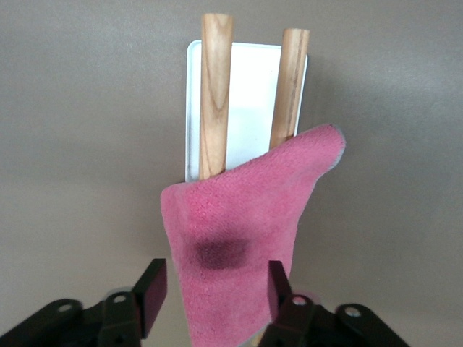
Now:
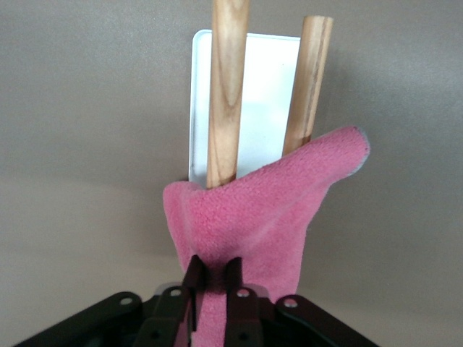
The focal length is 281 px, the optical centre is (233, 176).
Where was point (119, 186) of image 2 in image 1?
[119, 188]
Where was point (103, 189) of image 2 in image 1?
[104, 190]
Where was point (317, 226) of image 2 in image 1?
[308, 223]
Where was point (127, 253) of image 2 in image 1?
[128, 252]
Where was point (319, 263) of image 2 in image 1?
[312, 259]
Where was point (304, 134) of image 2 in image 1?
[287, 134]
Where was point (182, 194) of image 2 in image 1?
[178, 190]
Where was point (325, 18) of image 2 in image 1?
[302, 30]
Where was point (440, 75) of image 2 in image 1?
[418, 79]
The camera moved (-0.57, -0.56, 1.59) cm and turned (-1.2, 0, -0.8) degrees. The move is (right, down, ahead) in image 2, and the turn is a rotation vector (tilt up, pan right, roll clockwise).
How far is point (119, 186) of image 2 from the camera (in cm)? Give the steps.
Same point in image 1: (119, 188)
Lens distortion: small
Without the rotation = (119, 188) rotated by (1.2, 0, 0.8) degrees = (119, 181)
Disparity in y = 181 - 186 = -5 px, too small to triangulate
Estimated depth: about 28.7 cm
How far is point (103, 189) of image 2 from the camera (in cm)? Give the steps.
Same point in image 1: (104, 190)
Lens distortion: small
Without the rotation = (104, 190) rotated by (1.2, 0, 0.8) degrees = (104, 182)
Disparity in y = 182 - 189 = -7 px, too small to triangulate
Estimated depth: about 28.8 cm
